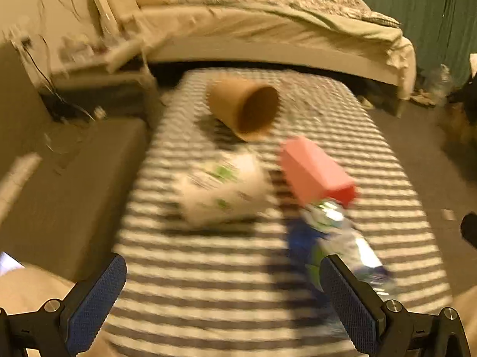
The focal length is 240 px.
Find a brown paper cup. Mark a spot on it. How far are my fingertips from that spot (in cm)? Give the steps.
Where the fingertips would meet: at (222, 249), depth ≈ 13.1 cm
Brown paper cup: at (253, 103), depth ≈ 35.5 cm
Forward = object depth - fingertip depth = 35.5 - 13.1 = 22.4 cm
Right of the fingertips ≈ 4.9 cm
Down from the fingertips ≈ -16.8 cm
Distance = √(forward² + right² + down²) = √(22.4² + 4.9² + (-16.8)²) = 28.4 cm
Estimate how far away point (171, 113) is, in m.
0.40
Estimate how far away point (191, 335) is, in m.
0.18
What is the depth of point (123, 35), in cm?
107.2
